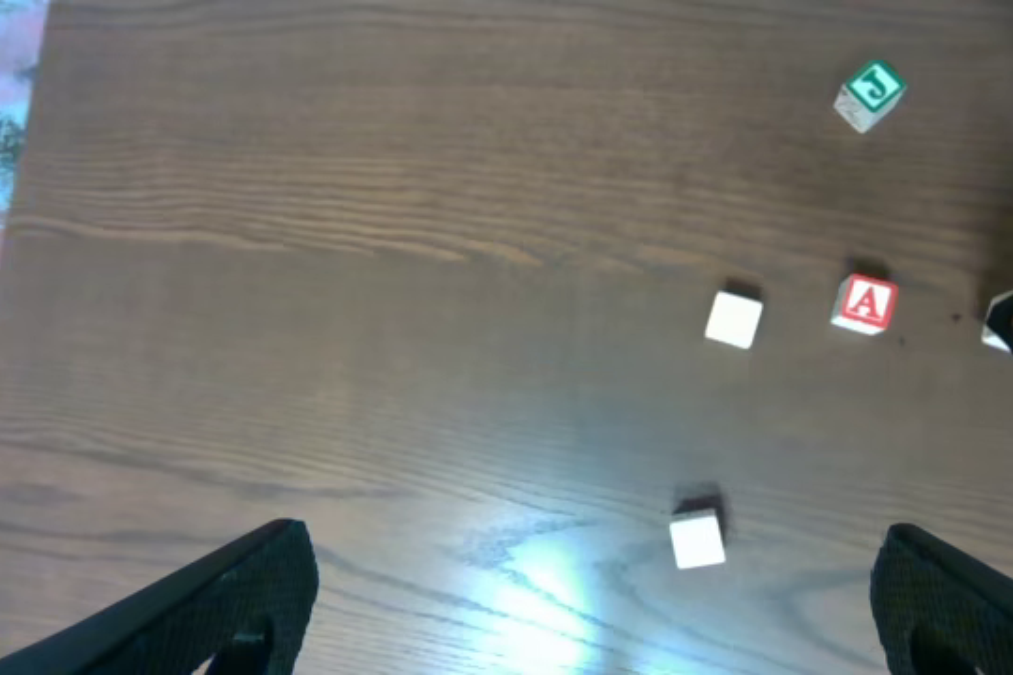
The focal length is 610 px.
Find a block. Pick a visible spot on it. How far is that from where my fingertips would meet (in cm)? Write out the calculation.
Where the fingertips would meet: at (581, 553), depth ~ 9.5 cm
Block: at (873, 90), depth ~ 40.3 cm
Forward = object depth - fingertip depth = 40.3 - 9.5 = 30.8 cm
Right of the fingertips ~ 19.1 cm
Down from the fingertips ~ -19.8 cm
Distance = sqrt(forward**2 + right**2 + down**2) = sqrt(30.8**2 + 19.1**2 + (-19.8)**2) = 41.3 cm
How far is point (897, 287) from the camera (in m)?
0.389
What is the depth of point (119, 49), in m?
0.556
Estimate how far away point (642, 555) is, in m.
0.426
